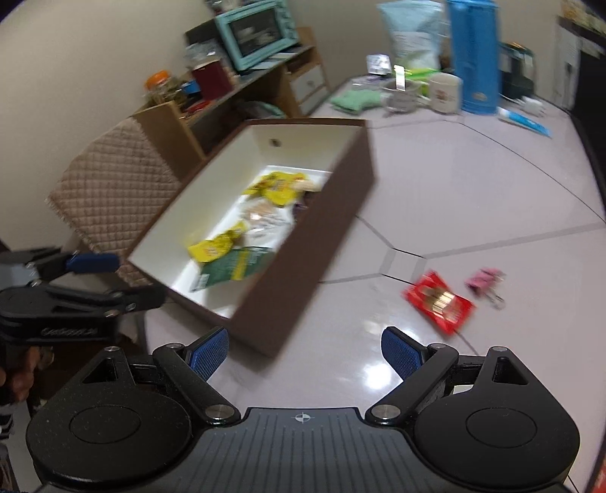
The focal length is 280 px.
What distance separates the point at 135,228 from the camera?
0.90 m

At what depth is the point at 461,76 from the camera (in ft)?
1.54

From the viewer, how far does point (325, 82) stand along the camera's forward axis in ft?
4.33

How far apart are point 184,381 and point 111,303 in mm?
117

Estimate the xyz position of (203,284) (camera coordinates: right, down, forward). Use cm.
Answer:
(-13.4, 2.9, 36.8)

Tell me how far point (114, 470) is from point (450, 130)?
667mm

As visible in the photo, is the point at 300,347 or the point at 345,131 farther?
the point at 345,131

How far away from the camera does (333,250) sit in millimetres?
380

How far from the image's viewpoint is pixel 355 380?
29.0 cm

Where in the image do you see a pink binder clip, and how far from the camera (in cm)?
[487,283], 29.3 cm

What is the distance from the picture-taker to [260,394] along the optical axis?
1.013ft

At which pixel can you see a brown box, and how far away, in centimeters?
(299, 264), 31.1 centimeters

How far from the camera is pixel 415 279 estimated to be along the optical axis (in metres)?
0.34

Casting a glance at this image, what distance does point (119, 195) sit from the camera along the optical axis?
81.5 centimetres

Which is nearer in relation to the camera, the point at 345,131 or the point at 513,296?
the point at 513,296

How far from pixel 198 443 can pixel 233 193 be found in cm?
51.5

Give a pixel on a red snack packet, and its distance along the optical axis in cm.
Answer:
(438, 301), 29.8 cm

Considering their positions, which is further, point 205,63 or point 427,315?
point 205,63

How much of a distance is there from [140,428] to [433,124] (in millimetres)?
668

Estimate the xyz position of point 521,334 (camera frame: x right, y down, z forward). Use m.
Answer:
(0.261, 0.085, 0.252)
